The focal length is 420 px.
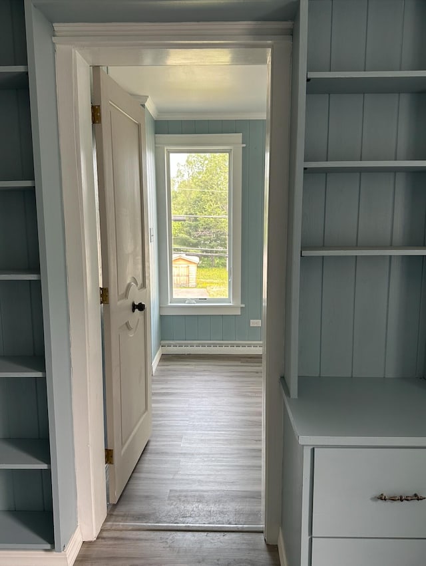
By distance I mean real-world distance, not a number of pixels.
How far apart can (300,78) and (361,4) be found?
1.75ft

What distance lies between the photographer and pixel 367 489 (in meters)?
1.37

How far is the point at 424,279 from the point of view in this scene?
183cm

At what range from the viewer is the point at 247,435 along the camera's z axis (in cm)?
309

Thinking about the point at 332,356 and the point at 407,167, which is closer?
the point at 407,167

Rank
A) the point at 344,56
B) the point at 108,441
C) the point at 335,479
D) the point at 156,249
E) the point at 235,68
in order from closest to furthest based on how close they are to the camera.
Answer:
the point at 335,479 < the point at 344,56 < the point at 108,441 < the point at 235,68 < the point at 156,249

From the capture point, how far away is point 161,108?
4391 millimetres

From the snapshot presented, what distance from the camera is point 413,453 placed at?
1.34 m

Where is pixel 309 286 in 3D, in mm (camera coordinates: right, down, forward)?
(424, 15, 1848)

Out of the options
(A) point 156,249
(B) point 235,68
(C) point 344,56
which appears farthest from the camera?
(A) point 156,249

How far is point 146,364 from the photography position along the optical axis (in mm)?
2877

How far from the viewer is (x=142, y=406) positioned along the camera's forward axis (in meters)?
2.81

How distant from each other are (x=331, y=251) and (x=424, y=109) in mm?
752

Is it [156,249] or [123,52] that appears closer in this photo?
[123,52]

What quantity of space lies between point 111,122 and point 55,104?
0.43 m

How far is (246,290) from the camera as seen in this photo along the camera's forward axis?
16.1 ft

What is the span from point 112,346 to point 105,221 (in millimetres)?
654

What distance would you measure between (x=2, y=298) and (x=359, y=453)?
160cm

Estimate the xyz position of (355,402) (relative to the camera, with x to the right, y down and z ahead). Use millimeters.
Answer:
(540, 456, 1606)

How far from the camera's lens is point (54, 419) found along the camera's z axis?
1.74 m

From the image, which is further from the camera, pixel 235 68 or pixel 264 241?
pixel 235 68

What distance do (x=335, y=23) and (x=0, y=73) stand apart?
132cm

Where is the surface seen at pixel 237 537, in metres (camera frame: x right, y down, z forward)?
(0.12, 1.24, 2.06)
